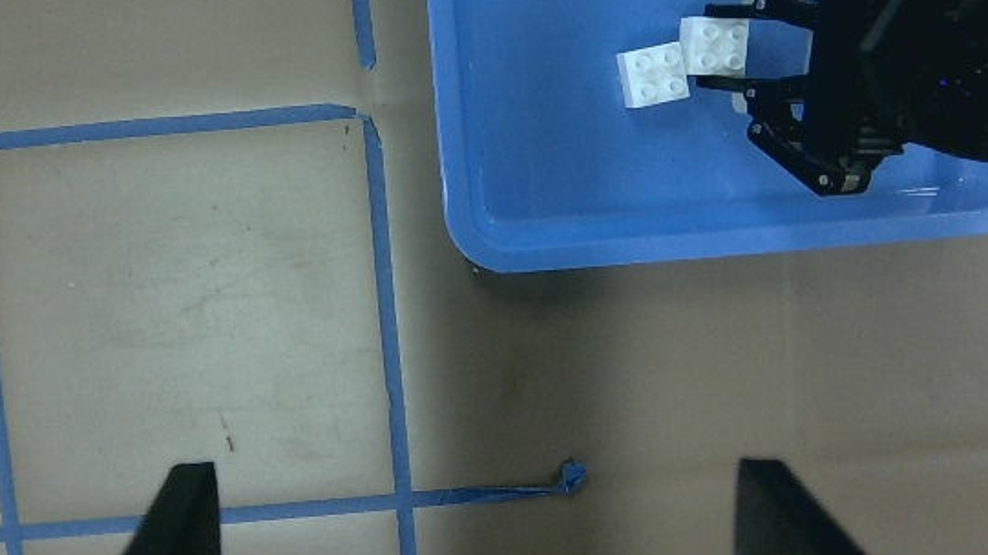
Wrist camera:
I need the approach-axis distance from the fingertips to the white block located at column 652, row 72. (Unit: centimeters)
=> 32.7
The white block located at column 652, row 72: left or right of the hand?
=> right
